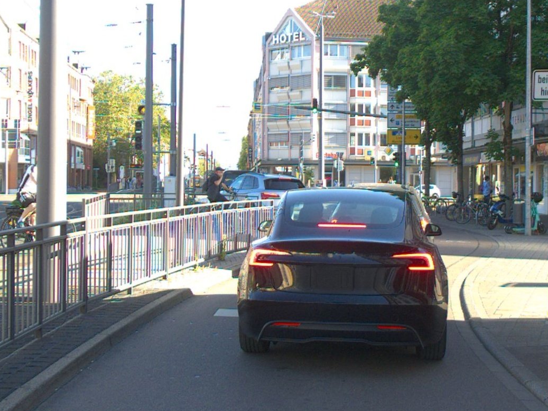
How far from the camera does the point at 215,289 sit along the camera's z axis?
11.8 m

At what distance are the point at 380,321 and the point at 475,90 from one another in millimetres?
21911

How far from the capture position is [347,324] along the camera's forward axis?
6.78 meters

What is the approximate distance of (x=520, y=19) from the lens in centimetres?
2724

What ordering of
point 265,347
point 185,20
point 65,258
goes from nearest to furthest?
point 265,347 < point 65,258 < point 185,20

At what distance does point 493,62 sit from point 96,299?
25829 millimetres

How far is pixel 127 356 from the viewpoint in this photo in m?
7.37

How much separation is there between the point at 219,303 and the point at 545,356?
436 cm

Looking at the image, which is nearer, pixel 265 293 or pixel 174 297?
pixel 265 293

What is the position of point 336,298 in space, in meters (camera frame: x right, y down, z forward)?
(0.50, 0.71, 6.90)

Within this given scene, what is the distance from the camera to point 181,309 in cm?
994

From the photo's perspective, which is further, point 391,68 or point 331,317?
point 391,68

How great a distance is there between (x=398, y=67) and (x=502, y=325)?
25846mm

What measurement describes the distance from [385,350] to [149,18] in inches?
797

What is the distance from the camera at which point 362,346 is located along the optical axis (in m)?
7.72

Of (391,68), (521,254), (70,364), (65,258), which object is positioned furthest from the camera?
(391,68)

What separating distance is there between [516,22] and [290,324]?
2264 cm

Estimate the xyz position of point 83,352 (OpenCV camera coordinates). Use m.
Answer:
(-1.55, 1.14, 6.99)

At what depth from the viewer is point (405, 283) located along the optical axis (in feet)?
22.9

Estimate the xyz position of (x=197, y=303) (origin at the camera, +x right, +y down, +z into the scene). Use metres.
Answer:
(-0.93, 1.14, 10.48)

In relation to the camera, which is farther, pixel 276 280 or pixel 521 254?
pixel 521 254

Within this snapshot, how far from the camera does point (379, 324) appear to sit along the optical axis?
6779 millimetres

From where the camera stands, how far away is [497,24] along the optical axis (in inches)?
1146
